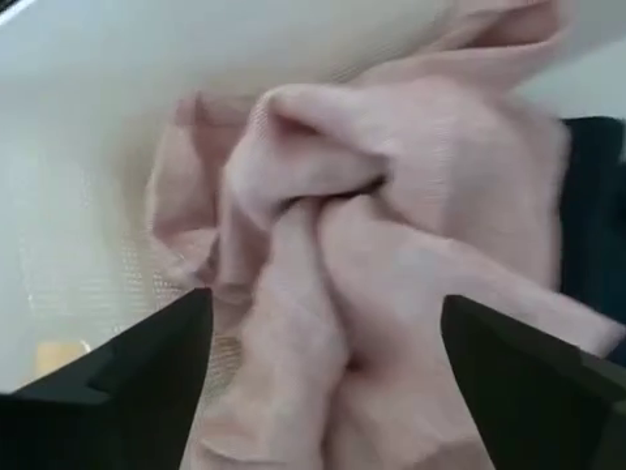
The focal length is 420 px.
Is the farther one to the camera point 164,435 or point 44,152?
point 44,152

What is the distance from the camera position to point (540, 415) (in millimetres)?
73

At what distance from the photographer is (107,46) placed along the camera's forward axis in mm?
164

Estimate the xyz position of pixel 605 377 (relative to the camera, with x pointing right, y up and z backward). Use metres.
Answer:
(0.045, -0.022, -0.067)

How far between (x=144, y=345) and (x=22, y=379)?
10.4 cm

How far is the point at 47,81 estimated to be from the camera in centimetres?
16.7

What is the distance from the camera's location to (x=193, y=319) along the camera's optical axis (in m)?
0.087

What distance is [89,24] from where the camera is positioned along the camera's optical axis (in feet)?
0.501

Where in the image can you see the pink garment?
[394, 223]

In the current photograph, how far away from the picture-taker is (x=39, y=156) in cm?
17.5

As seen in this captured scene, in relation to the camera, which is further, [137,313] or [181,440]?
[137,313]

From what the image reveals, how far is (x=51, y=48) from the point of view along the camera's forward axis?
0.155 meters

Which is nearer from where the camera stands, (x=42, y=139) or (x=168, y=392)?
(x=168, y=392)

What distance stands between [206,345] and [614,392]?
0.077 m

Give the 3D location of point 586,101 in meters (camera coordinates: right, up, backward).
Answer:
(0.153, 0.075, -0.244)

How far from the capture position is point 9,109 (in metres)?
0.165

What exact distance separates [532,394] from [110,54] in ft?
0.598

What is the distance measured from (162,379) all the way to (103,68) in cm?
15.1
